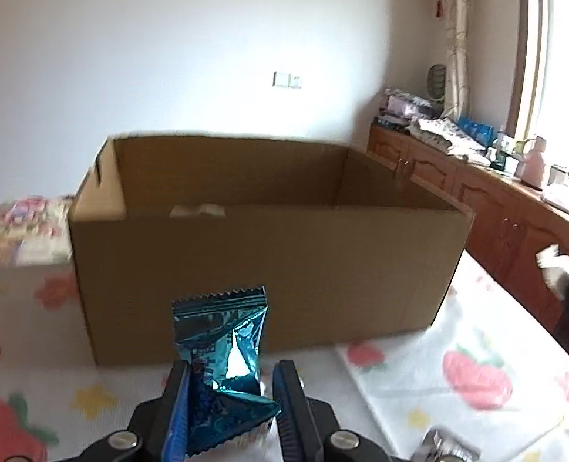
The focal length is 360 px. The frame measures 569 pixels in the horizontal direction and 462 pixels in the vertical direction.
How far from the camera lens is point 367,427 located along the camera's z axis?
21.5 centimetres

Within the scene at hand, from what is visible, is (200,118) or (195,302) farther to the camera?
(200,118)

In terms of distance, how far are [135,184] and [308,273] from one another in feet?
0.842

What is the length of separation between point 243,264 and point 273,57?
1.869 metres

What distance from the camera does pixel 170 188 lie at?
0.410 meters

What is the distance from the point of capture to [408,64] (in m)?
2.088

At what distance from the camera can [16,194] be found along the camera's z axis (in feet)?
5.213

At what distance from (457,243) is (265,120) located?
5.940 ft

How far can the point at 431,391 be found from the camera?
253 mm

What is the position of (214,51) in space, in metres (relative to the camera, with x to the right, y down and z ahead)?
(-0.329, -0.943, 1.694)

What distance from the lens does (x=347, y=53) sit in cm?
193.8

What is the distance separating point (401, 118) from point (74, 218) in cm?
205.8

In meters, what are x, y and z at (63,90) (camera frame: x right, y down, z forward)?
(-1.073, -0.755, 1.478)

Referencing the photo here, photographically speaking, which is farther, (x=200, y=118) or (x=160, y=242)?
(x=200, y=118)

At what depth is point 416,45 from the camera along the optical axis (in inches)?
80.35

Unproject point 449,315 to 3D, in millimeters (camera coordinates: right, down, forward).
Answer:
(181, 85, 355)

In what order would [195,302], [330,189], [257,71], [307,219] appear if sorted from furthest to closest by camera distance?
[257,71], [330,189], [307,219], [195,302]

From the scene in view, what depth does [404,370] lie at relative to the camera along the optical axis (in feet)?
0.892

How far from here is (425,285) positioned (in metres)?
0.294

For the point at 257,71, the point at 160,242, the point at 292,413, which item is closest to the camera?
the point at 292,413

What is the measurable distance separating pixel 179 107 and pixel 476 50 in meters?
1.723

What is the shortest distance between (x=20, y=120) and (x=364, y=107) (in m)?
1.960

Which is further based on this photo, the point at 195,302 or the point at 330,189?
the point at 330,189
